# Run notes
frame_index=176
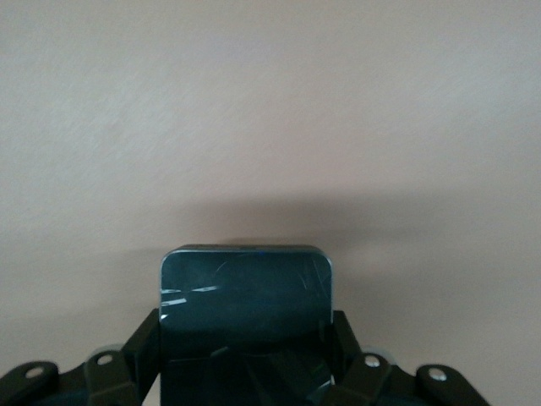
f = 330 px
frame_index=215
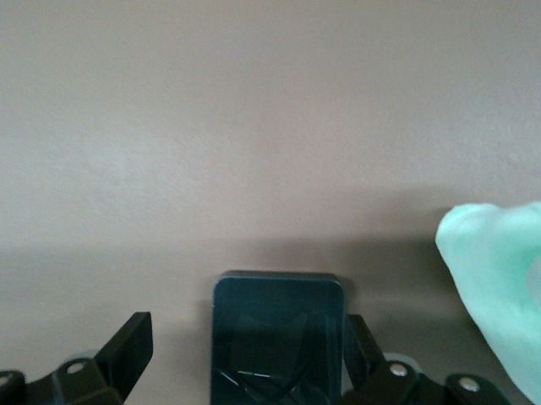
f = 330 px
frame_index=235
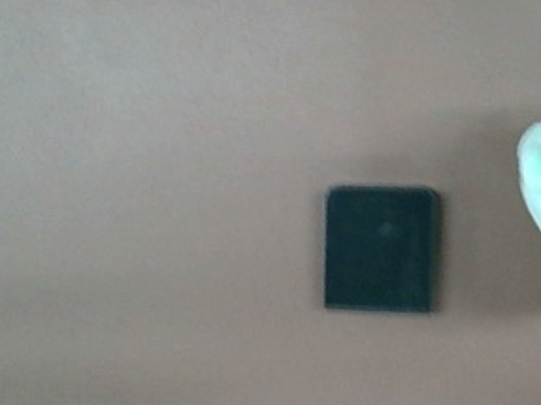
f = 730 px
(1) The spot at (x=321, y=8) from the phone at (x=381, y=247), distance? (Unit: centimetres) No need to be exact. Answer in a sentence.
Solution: The estimated distance from the phone at (x=381, y=247) to the spot at (x=321, y=8) is 16 cm.
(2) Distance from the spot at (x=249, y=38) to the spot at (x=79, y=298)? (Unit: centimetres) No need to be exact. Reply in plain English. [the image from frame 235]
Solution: Straight-line distance, the spot at (x=79, y=298) to the spot at (x=249, y=38): 22 cm.
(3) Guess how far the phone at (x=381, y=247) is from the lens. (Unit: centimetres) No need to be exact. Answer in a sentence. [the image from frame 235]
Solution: From the lens, the phone at (x=381, y=247) is about 47 cm away.
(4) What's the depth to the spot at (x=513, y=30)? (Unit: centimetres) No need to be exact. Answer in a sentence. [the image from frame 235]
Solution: The camera sees the spot at (x=513, y=30) at a depth of 45 cm.
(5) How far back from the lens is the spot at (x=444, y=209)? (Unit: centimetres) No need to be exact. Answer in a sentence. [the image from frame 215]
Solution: The photo places the spot at (x=444, y=209) at a depth of 19 cm.
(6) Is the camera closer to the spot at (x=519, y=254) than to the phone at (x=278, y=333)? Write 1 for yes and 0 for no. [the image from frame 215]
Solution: 1
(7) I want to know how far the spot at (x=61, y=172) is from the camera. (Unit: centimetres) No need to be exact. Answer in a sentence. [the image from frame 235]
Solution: Measured from the camera, the spot at (x=61, y=172) is 53 cm away.
